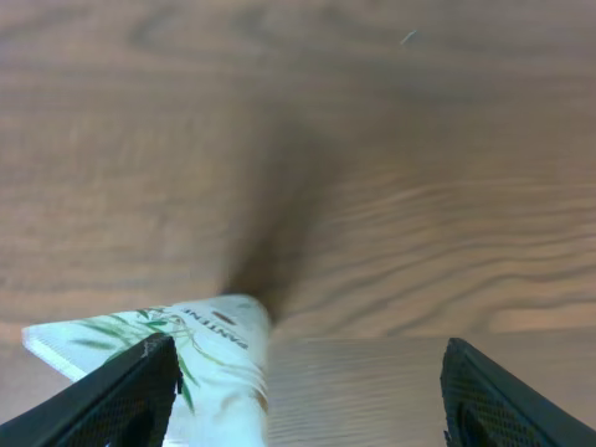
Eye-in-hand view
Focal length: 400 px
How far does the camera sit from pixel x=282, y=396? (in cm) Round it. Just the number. 30
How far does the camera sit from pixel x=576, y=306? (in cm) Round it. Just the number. 32
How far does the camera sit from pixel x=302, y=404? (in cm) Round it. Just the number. 30
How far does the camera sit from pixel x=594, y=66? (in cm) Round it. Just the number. 35
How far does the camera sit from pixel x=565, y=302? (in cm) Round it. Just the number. 32
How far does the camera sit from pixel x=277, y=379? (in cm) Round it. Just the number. 31
